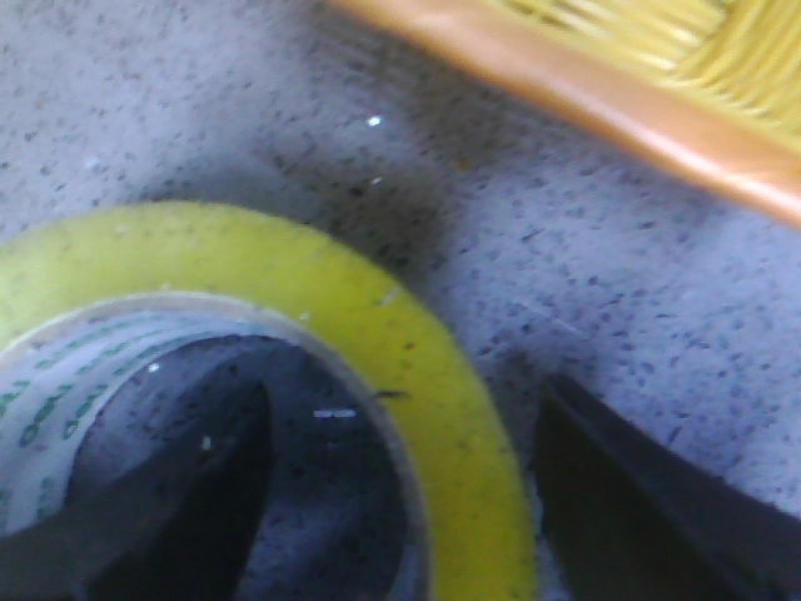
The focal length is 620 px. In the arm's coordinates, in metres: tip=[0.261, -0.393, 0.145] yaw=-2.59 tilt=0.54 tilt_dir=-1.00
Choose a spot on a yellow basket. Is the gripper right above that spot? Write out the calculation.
Yellow basket: at (691, 82)
Spot straight below the gripper: (399, 450)
Offset right in the image ≈ 0.039 m
Offset up in the image ≈ 0.055 m
Image right, in the arm's axes = (cos(yaw), sin(yaw)) = (cos(-2.59), sin(-2.59)) = (-0.852, -0.524)
Image up, in the arm's axes = (-sin(yaw), cos(yaw)) = (0.524, -0.852)
Move = offset right × image right + offset up × image up = 0.039 × (-0.852, -0.524) + 0.055 × (0.524, -0.852) = (-0.004, -0.067) m
New position = tip + move = (0.261, -0.393) + (-0.004, -0.067) = (0.257, -0.460) m
Length of the move = √((-0.004)² + (-0.067)²) = 0.067 m
Lined up (within 0.02 m)? 0.067 ≥ 0.02, so no
